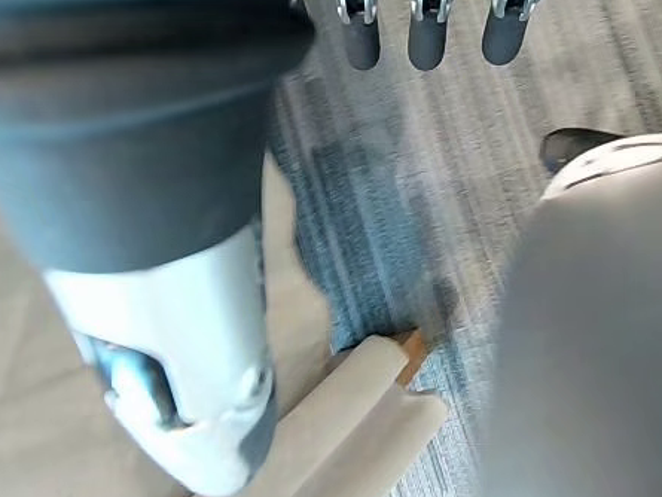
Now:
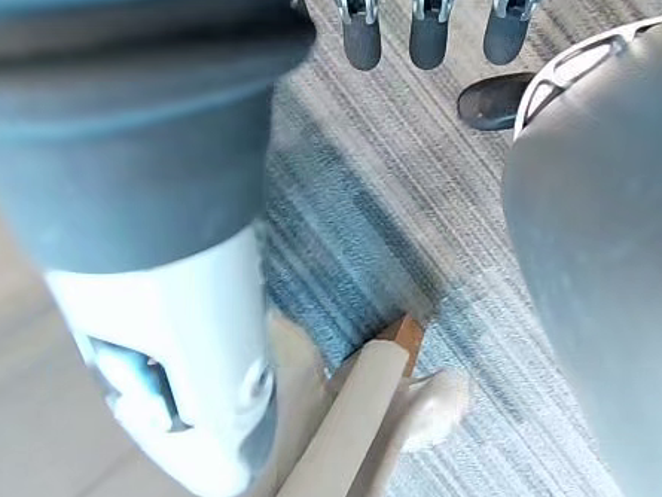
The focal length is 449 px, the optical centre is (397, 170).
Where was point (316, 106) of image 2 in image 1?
[404, 102]
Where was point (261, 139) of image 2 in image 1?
on the gripper
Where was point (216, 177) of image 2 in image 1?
on the gripper
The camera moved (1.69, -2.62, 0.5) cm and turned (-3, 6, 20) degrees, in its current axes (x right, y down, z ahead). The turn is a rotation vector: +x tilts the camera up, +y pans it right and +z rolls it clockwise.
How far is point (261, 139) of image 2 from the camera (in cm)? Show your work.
In image 1: it moves with the camera, so can't triangulate
Depth by eye ~ 8.4 cm
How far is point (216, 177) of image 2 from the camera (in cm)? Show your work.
In image 1: it moves with the camera, so can't triangulate
Depth by eye ~ 7.0 cm
